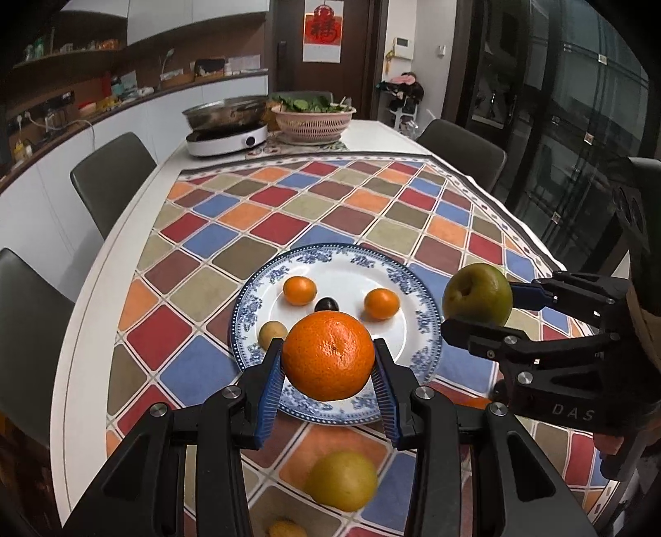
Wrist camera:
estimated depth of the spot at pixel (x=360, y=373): 97mm
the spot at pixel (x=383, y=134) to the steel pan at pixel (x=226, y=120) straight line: 572mm
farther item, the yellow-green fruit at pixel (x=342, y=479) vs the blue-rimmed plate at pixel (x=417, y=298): the blue-rimmed plate
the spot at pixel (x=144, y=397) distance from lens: 184mm
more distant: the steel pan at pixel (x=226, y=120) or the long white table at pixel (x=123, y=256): the steel pan
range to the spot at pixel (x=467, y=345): 127mm
